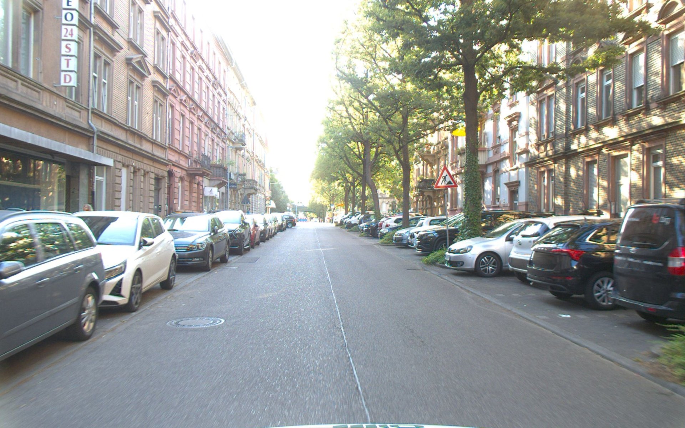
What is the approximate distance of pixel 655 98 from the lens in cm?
2015

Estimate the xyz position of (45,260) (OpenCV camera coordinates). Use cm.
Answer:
(-307, 49, 586)

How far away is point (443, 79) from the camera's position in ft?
67.3

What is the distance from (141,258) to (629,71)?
19682mm

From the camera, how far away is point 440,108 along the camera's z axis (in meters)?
22.3

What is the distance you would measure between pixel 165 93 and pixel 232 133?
27073 mm

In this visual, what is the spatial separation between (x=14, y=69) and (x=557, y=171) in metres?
22.6

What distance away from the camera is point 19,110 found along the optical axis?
1546 centimetres

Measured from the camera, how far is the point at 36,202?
17.9 meters

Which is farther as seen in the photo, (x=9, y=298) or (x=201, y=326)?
(x=201, y=326)

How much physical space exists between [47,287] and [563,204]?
25112mm

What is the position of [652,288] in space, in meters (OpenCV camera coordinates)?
(3.98, 0.98, 7.54)

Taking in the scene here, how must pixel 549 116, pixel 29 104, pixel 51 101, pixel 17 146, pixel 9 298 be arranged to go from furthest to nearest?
pixel 549 116 > pixel 51 101 > pixel 29 104 > pixel 17 146 > pixel 9 298

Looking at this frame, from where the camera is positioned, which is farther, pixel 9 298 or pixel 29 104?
pixel 29 104

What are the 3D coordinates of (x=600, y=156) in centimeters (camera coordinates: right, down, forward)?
(1050, -216, 2395)

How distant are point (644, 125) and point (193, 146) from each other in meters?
28.1

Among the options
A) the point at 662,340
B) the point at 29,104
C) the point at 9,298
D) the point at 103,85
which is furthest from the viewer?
the point at 103,85

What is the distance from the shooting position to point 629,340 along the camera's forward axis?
283 inches

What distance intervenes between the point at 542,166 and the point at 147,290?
24213 mm

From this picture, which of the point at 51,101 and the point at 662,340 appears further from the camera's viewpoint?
the point at 51,101

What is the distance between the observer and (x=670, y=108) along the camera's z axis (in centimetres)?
1930

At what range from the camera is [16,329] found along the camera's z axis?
510 centimetres

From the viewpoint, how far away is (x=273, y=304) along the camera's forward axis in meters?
9.67
